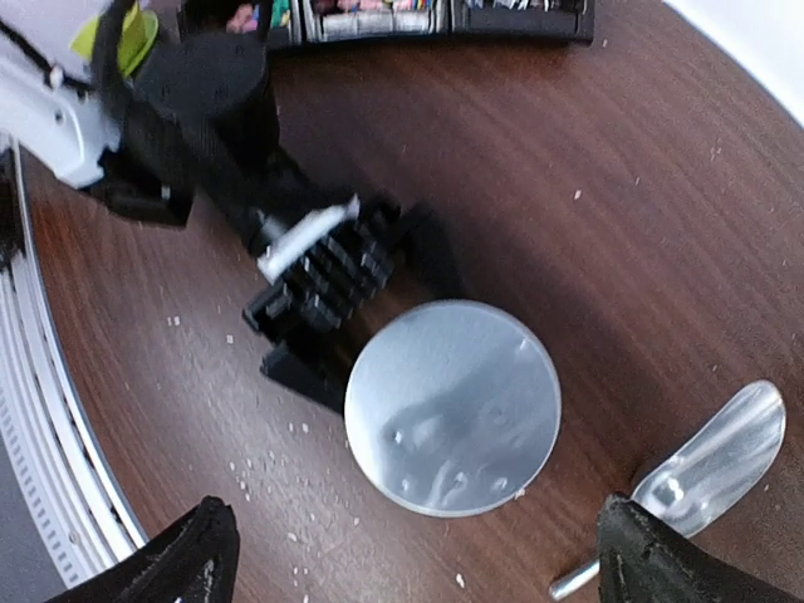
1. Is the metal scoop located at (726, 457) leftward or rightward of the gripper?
right
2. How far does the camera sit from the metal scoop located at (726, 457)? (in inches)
7.1
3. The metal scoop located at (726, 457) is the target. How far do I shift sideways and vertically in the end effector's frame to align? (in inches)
7.0 to the right, 2.7 down
